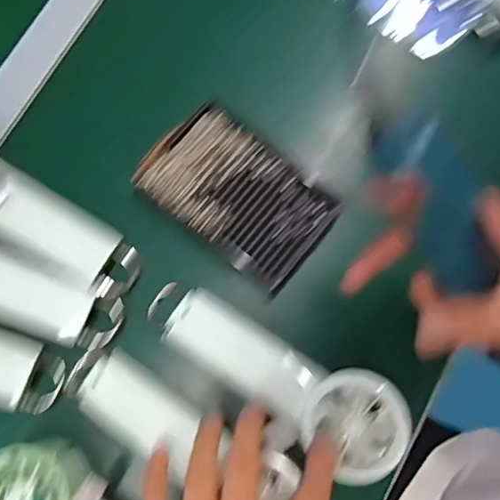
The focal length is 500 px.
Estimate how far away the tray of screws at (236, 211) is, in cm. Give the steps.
Edges: (164, 136), (311, 255)
Physical span ≈ 14.7 cm
Apparent span = √((311 − 164)² + (255 − 136)²) = 189 px
Depth = focal length × physical span ÷ apparent span = 500 × 14.7 ÷ 189 = 38.9 cm
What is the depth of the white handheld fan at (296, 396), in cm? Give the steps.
Edges: (168, 284), (396, 469)
Physical span ≈ 20.0 cm
Apparent span = √((396 − 168)² + (469 − 284)²) = 294 px
Depth = focal length × physical span ÷ apparent span = 500 × 20.0 ÷ 294 = 34.0 cm
